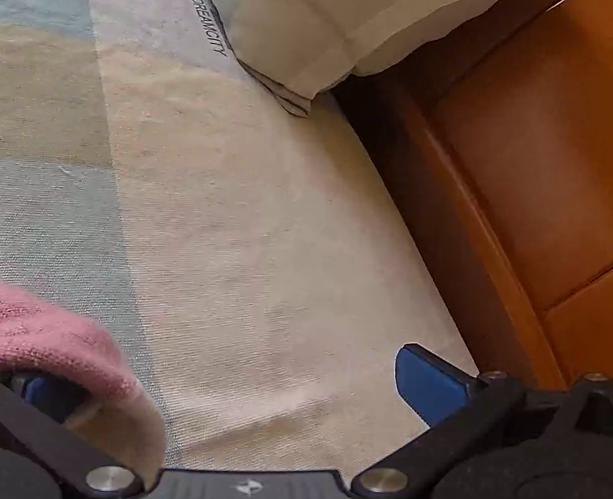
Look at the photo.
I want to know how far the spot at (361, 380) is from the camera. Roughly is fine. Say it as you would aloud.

two hundred eighty-eight millimetres

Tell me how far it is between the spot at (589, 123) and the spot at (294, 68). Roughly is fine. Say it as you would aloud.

two hundred ninety-two millimetres

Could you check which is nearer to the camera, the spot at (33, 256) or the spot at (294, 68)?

the spot at (33, 256)

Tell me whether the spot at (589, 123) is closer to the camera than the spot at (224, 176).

no

